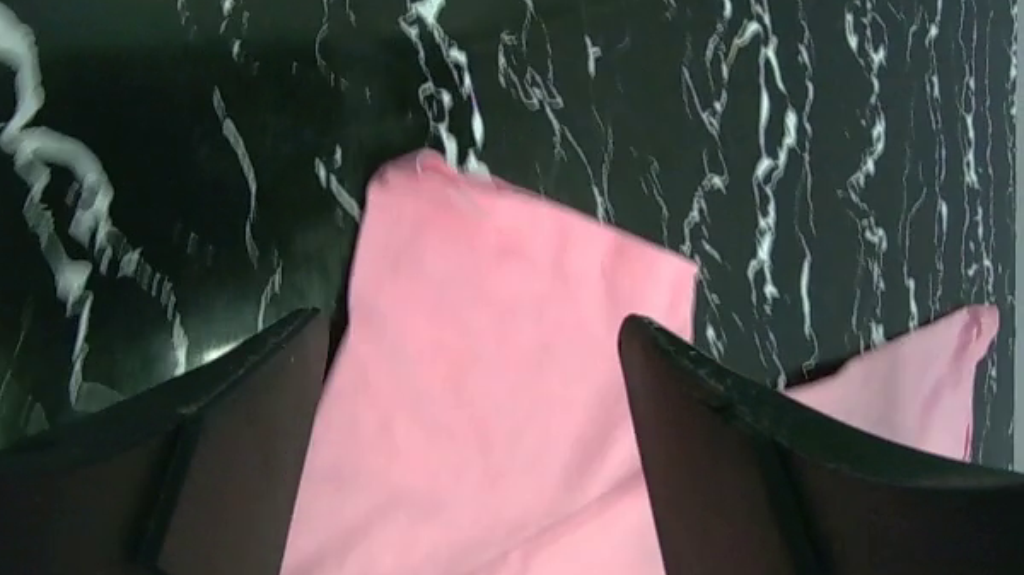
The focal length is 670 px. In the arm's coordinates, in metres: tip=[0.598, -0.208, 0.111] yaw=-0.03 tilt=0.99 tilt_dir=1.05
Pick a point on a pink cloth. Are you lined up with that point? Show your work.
Pink cloth: at (471, 512)
Going straight down, the gripper lands at: (310, 287)
Error right in the image: about 0.071 m
Error up in the image: about -0.097 m
Image right, in the arm's axes = (cos(yaw), sin(yaw)) = (cos(-0.03), sin(-0.03)) = (1.000, -0.030)
Image up, in the arm's axes = (-sin(yaw), cos(yaw)) = (0.030, 1.000)
Move = error right * image right + error up * image up = 0.071 * (1.000, -0.030) + (-0.097) * (0.030, 1.000) = (0.068, -0.099) m
New position = tip + move = (0.598, -0.208) + (0.068, -0.099) = (0.666, -0.307) m
Length of the move = sqrt(0.068^2 + (-0.099)^2) = 0.120 m
Lined up (within 0.02 m)? 0.120 >= 0.02, so no
